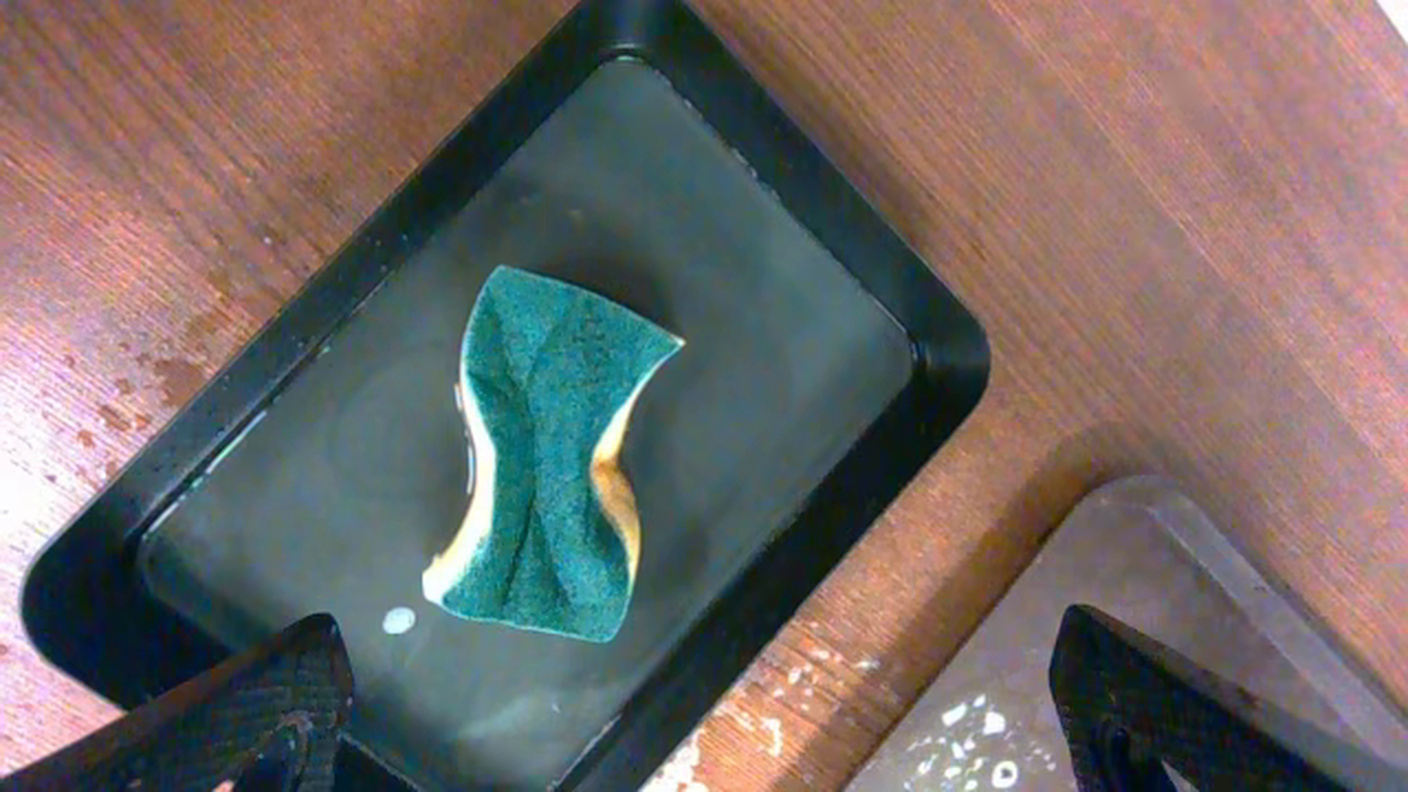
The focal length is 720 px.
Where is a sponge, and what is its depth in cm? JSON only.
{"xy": [564, 353], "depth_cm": 23.3}
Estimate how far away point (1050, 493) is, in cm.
31.4
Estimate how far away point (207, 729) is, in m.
0.069
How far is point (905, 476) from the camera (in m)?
0.256
